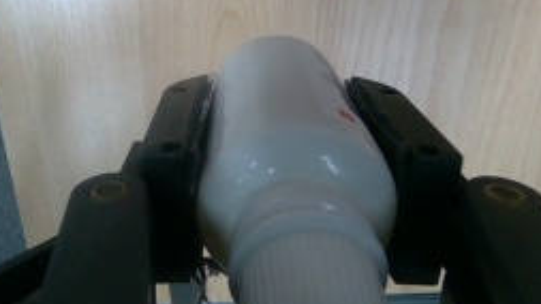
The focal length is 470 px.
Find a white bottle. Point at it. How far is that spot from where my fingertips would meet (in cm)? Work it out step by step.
Where the fingertips would meet: pixel (269, 123), depth ≈ 11.2 cm
White bottle: pixel (298, 198), depth ≈ 6.5 cm
Forward = object depth - fingertip depth = 6.5 - 11.2 = -4.7 cm
Right of the fingertips ≈ 0.0 cm
Down from the fingertips ≈ 0.8 cm
Straight-line distance = √(forward² + right² + down²) = √((-4.7)² + 0.0² + 0.8²) = 4.8 cm
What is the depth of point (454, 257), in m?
0.072
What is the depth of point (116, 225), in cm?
6.4
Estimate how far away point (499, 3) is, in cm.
23.9
